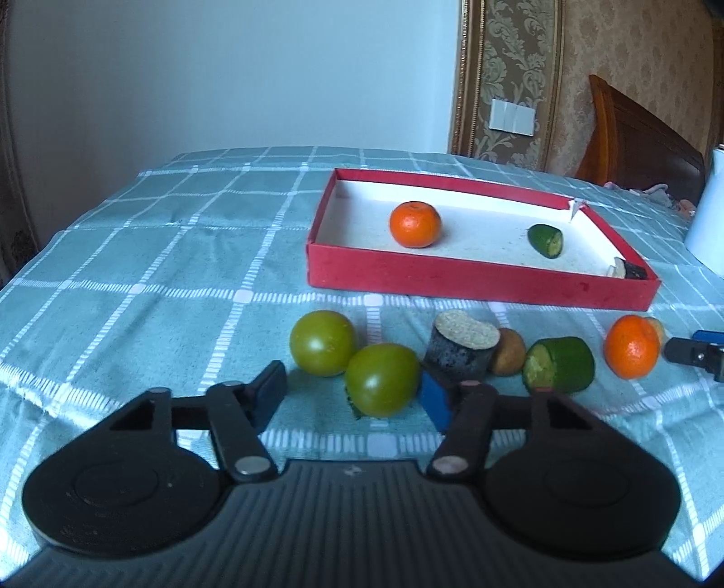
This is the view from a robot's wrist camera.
Prompt: If objects are stored in an array ordered by image column, with index 0 at the left, which gets index 0: the green round fruit near (383, 374) or the brown fruit near (509, 358)?
Response: The green round fruit.

Prompt: If the two were slid sideways, each keeping its distance from the camera, until they overlapped in the picture, which of the brown fruit near (509, 358) or the orange near (416, 223) would be partly hidden?
Response: The orange.

Prompt: Which would a lidar pulse from the camera bounce back from later: the green round fruit near (383, 374) or the orange near (416, 223)?
Response: The orange.

Prompt: If the column index for the brown fruit near (509, 358) were accidentally copied from the green round fruit near (383, 374), would it be too small or too large, with columns numbered left to right?
Response: Too small.

